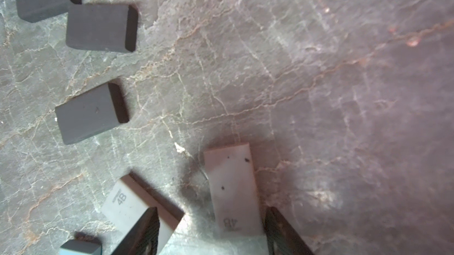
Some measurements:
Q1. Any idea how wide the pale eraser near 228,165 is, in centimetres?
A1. ~2.5 cm

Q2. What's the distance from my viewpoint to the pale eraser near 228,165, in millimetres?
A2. ~100 mm

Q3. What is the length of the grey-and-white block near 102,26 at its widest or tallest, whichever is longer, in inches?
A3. ~1.8 in

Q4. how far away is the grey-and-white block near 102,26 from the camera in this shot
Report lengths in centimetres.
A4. ~11.3 cm

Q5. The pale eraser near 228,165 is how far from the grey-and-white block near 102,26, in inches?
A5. ~4.3 in

